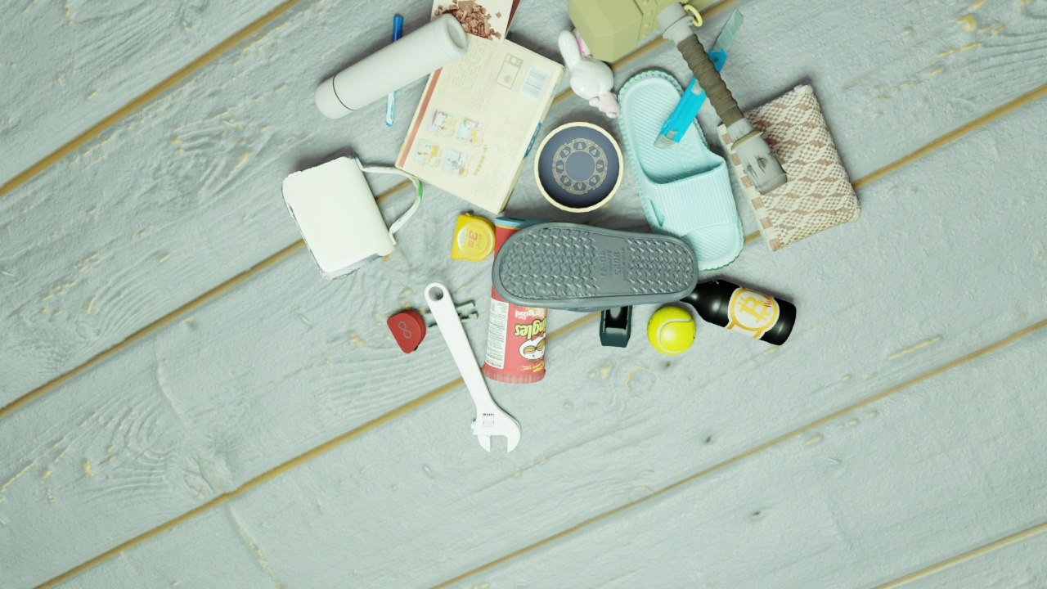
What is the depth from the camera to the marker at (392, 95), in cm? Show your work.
Edges: (398, 13), (388, 126)
Real span across the line of sight ≈ 15.1 cm
Span in pixels = √((398 − 388)² + (126 − 13)²) = 113 px
Focal length ≈ 750 px
Distance from the camera = focal length × real span / span in pixels = 750 × 15.1 / 113 = 100.2 cm
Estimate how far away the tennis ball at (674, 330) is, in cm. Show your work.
Edges: (671, 305), (671, 355)
Real span across the line of sight ≈ 6.6 cm
Span in pixels = 355 − 305 = 50 px
Distance from the camera = focal length × real span / span in pixels = 750 × 6.6 / 50 = 99.0 cm
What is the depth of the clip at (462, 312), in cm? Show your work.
Edges: (423, 319), (476, 308)
Real span across the line of sight ≈ 7.6 cm
Span in pixels = √((476 − 423)² + (319 − 308)²) = 54 px
Distance from the camera = focal length × real span / span in pixels = 750 × 7.6 / 54 = 105.6 cm
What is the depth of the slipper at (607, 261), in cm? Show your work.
Edges: (494, 261), (698, 276)
Real span across the line of sight ≈ 26.2 cm
Span in pixels = √((698 − 494)² + (276 − 261)²) = 205 px
Distance from the camera = focal length × real span / span in pixels = 750 × 26.2 / 205 = 95.9 cm
